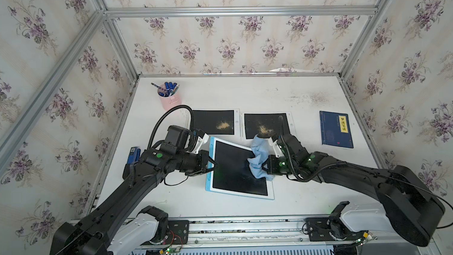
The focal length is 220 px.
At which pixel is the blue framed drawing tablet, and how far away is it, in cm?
(229, 174), 101.5 cm
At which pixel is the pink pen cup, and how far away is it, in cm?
(173, 100), 101.3 cm
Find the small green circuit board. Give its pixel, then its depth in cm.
(169, 250), 71.1 cm
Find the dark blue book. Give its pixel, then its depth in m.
(336, 131), 1.003 m
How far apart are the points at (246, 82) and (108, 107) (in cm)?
70.3
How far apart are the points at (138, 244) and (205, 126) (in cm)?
52.0
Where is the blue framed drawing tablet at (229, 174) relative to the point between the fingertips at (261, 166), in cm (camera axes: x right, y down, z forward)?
-12.8, 8.6, 14.8
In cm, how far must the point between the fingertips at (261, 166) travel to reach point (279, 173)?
10.3
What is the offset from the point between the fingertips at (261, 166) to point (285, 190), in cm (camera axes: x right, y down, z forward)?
9.0, 8.7, -2.0
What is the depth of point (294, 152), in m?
0.684
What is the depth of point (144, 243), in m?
0.722
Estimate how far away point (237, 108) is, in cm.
109.1
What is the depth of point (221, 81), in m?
1.255
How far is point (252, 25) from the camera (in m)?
1.073
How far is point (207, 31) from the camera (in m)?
1.083
